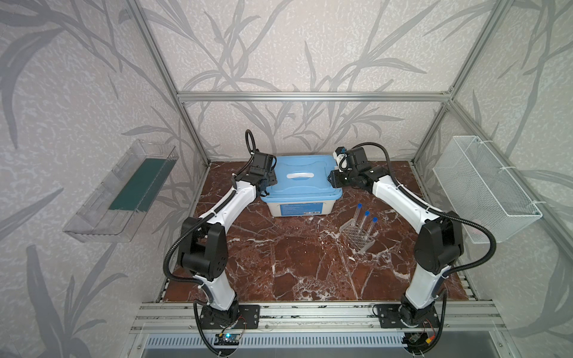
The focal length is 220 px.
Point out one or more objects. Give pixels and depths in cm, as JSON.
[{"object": "clear acrylic test tube rack", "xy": [359, 241], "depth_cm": 90.7}, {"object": "aluminium base rail", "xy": [167, 317], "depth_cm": 76.6}, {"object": "white wire mesh basket", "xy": [492, 201], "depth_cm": 63.6}]
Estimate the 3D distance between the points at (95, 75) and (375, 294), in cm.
111.6
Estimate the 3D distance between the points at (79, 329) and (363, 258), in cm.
88.8
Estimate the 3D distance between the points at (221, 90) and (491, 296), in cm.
132.5
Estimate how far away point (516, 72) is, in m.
0.701
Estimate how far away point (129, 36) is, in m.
0.726
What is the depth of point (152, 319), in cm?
75.4
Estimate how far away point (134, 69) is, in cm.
74.9
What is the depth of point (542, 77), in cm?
62.7
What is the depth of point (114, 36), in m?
0.671
